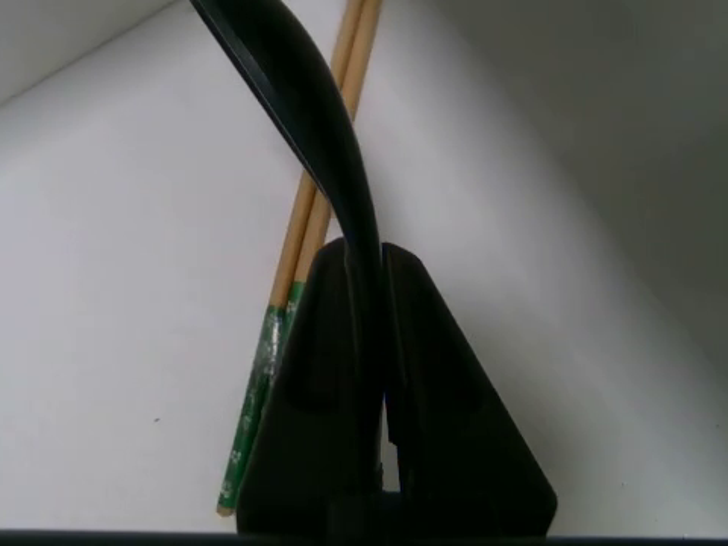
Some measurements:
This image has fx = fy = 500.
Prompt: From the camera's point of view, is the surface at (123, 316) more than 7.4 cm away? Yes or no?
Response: Yes

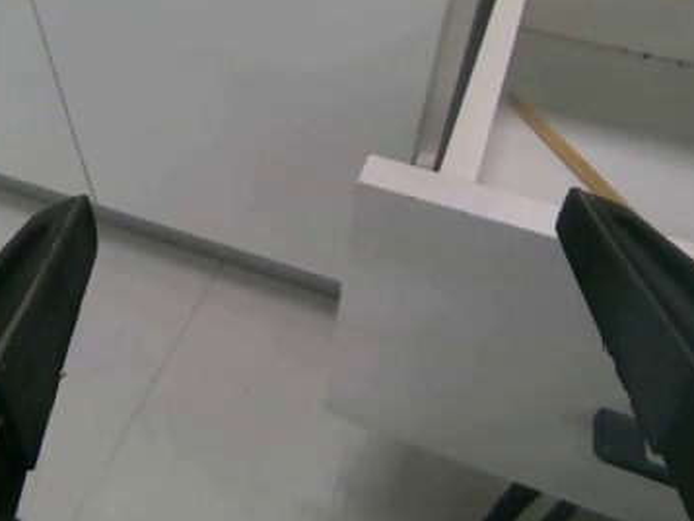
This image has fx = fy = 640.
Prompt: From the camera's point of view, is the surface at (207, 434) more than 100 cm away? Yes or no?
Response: No

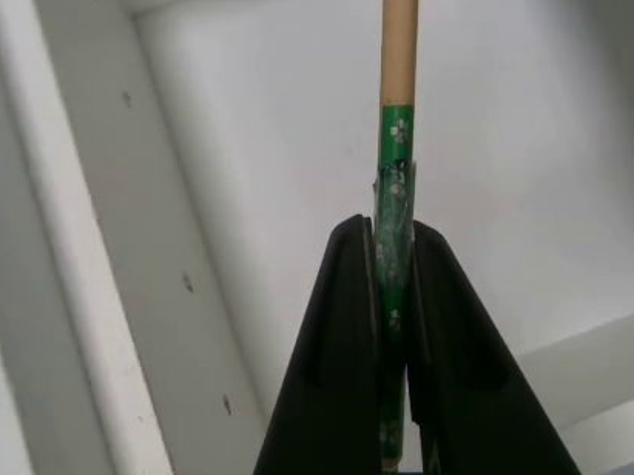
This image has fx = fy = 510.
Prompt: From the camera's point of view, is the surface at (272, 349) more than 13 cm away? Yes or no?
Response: Yes

